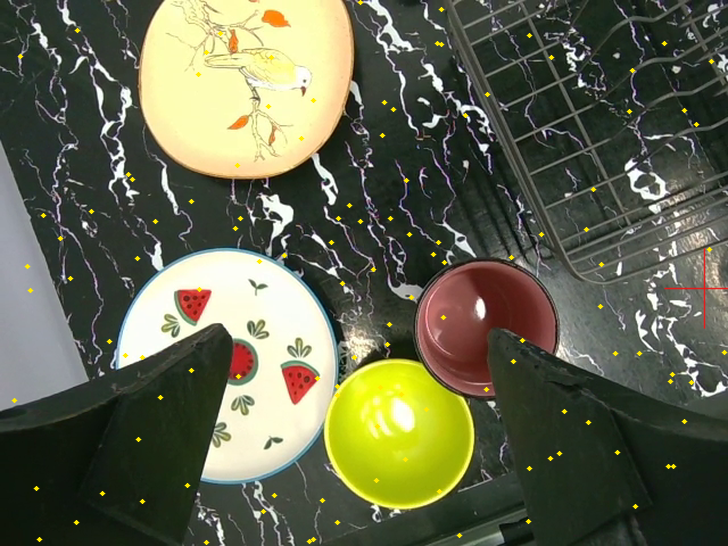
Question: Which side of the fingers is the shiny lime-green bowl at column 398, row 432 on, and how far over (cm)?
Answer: It's 2.9 centimetres right.

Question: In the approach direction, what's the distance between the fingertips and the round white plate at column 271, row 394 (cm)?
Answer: About 9.4 centimetres along the axis.

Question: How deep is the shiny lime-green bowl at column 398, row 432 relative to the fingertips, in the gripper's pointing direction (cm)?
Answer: Around 5.8 centimetres to go.

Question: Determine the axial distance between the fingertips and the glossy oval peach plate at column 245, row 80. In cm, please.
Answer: The glossy oval peach plate at column 245, row 80: 31.8 centimetres.

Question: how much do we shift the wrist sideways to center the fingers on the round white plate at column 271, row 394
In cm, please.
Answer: Maybe 8.3 centimetres left.

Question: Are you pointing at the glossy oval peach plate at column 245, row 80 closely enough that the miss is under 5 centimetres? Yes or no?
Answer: no

